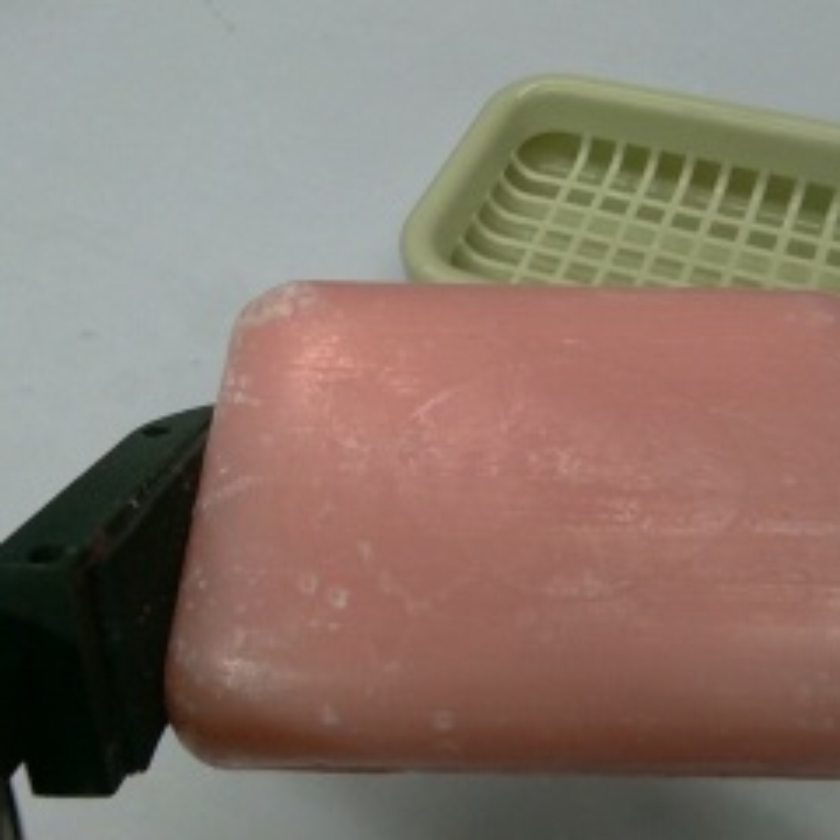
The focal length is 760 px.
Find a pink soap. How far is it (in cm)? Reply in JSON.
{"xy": [568, 554], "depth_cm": 7.0}
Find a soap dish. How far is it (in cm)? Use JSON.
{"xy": [614, 183], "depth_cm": 21.5}
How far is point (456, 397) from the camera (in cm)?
7.8
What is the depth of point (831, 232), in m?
0.193
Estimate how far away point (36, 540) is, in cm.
6.6
